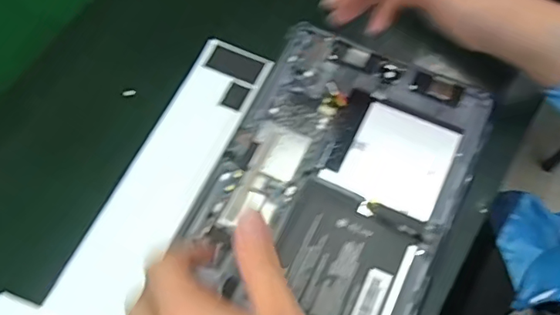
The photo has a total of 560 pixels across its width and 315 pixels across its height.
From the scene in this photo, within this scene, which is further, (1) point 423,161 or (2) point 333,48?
(2) point 333,48

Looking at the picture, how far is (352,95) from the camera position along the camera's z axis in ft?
1.36

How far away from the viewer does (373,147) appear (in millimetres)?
392

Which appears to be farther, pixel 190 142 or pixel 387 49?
pixel 387 49

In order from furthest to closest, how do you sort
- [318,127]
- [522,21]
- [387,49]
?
1. [387,49]
2. [318,127]
3. [522,21]

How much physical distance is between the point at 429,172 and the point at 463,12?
11.5 cm

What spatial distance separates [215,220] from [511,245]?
1.045ft

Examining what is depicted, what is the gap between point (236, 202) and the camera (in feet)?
1.28

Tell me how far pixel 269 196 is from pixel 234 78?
120 millimetres

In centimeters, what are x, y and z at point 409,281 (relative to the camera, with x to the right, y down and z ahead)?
(8.8, 8.4, 35.3)

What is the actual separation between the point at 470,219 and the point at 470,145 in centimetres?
5.5

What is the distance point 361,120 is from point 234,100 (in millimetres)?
113

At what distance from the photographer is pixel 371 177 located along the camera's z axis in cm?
38.3

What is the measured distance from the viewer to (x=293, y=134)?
1.333 ft

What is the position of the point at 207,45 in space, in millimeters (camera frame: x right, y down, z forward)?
(-60, -97, 474)

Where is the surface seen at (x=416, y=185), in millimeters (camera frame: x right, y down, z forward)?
(99, 20, 375)

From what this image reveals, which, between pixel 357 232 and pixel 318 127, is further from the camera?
pixel 318 127

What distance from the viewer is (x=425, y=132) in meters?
0.39

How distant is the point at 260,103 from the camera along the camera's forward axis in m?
0.42

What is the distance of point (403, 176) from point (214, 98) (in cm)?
17.3

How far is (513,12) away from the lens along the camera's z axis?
1.060 ft

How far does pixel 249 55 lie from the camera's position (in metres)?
0.47

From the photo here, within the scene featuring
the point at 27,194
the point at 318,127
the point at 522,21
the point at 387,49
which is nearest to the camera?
the point at 522,21
